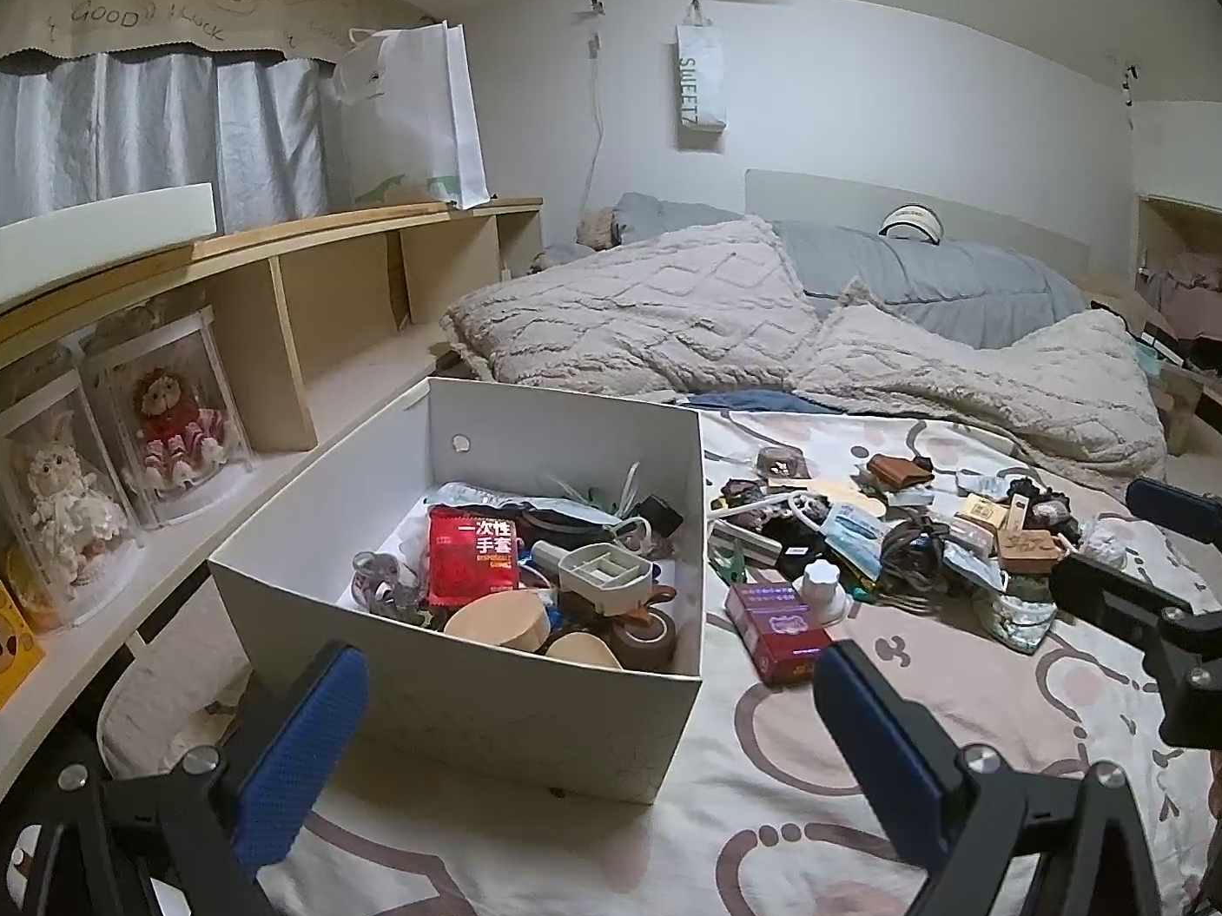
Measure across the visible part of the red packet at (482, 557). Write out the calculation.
Real span ~ 6.2 cm
Opposite edges: (428, 556), (515, 558)
Span in pixels = sqrt((515 - 428)**2 + (558 - 556)**2) = 87 px
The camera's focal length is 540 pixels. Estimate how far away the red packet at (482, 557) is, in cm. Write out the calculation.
Distance from the camera = focal length * real span / span in pixels = 540 * 6.2 / 87 = 38.5 cm
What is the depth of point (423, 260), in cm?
112.4
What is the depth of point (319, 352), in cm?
90.8
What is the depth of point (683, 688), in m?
0.205
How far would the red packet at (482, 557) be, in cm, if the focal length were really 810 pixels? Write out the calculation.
Distance from the camera = focal length * real span / span in pixels = 810 * 6.2 / 87 = 57.7 cm
